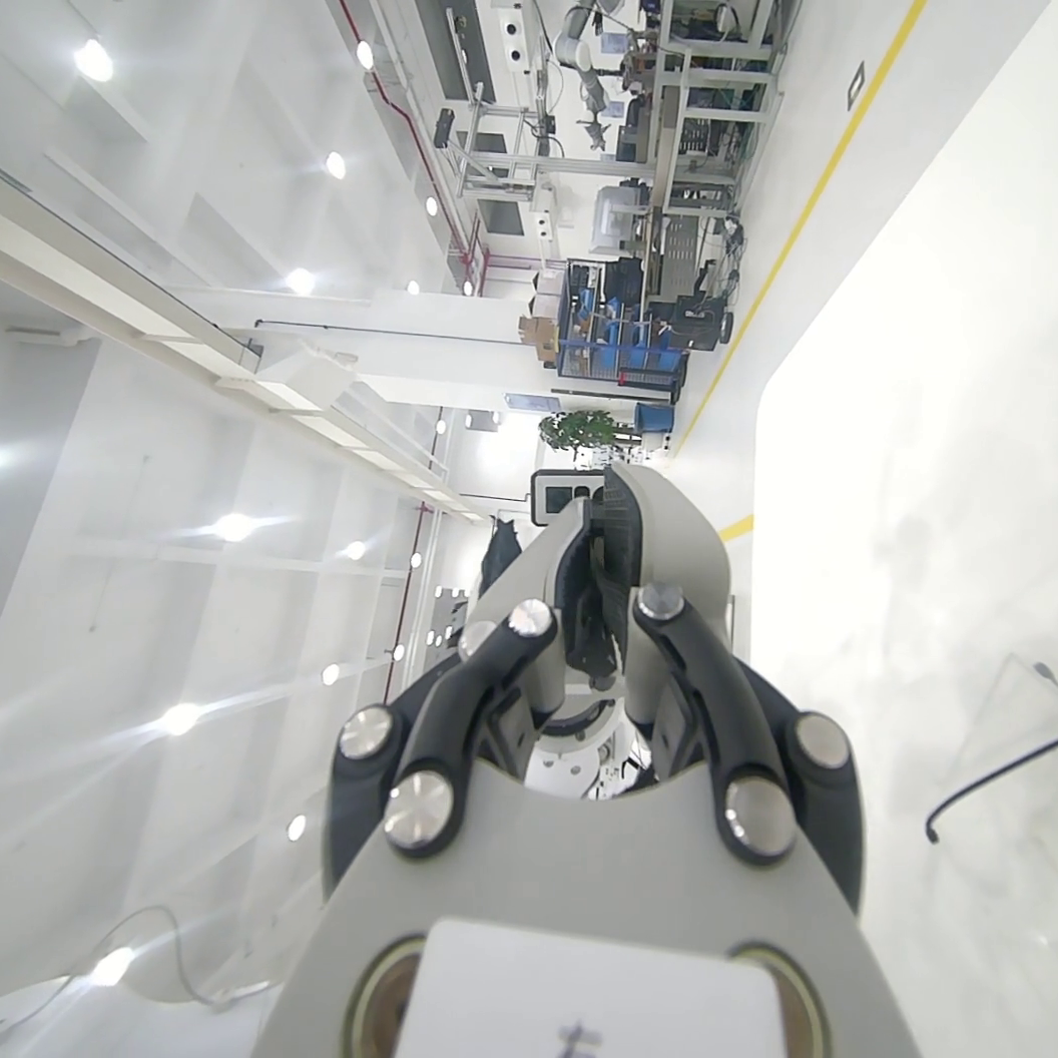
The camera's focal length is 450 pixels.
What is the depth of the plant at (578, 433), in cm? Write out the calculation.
Real span ≈ 107.2 cm
Opposite edges: (541, 436), (617, 431)
Span in the image = √((617 − 541)² + (436 − 431)²) = 76 px
Depth = focal length × real span ÷ span in the image = 450 × 107.2 ÷ 76 = 634.7 cm
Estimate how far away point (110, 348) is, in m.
3.981
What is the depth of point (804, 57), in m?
2.500
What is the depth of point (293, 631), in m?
5.453
